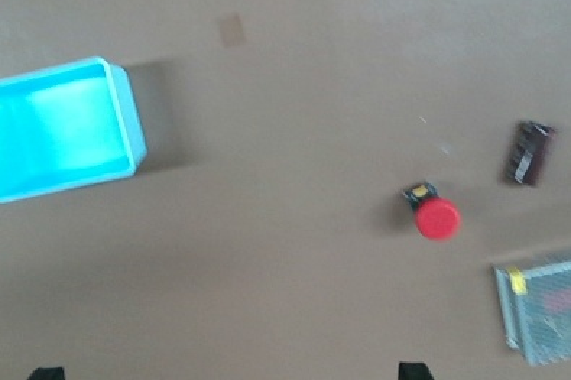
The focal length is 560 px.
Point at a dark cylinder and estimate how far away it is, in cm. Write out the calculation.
Position in the image: (529, 152)
Edge pixels: (517, 183), (537, 123)
Size in pixels = √((537 - 517)² + (183 - 123)²) = 63 px
Real size ≈ 6.1 cm
Distance = focal length · real size / size in pixels = 560 · 6.1 / 63 = 54.2 cm
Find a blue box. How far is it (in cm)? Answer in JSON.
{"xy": [52, 129], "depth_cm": 58.5}
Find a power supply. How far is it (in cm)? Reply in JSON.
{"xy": [568, 305], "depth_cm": 55.1}
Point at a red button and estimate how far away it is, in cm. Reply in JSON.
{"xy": [432, 218], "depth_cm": 50.3}
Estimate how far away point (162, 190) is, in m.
0.590
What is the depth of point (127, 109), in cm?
54.6
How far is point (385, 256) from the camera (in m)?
0.591
